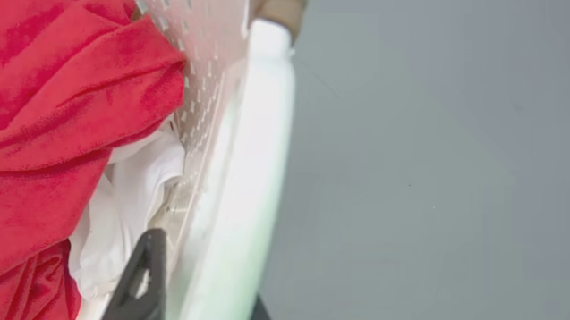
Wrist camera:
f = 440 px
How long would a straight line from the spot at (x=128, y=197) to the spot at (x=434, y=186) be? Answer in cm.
It comes to 37.8cm.
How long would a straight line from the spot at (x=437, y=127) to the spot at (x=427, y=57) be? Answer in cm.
It comes to 7.7cm.
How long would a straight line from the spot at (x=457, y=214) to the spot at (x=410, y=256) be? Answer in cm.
It comes to 6.6cm.
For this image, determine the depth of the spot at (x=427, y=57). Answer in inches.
It's roughly 21.0in from the lens.
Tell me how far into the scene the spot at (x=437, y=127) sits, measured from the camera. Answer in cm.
Close to 51.8cm.
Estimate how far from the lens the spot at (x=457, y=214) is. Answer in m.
0.498m, roughly.
